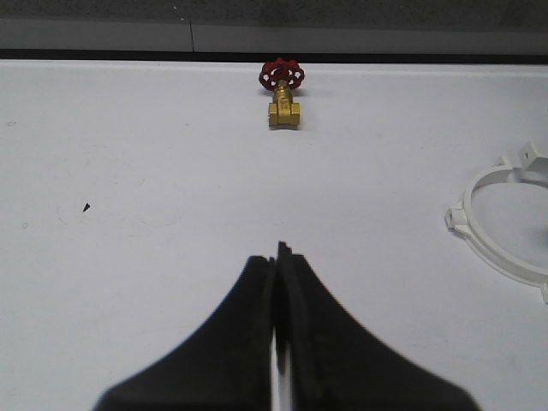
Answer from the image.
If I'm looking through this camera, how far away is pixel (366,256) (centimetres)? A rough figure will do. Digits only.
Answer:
37
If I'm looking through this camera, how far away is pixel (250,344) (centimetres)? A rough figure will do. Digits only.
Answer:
7
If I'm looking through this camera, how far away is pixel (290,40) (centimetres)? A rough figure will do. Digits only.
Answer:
53
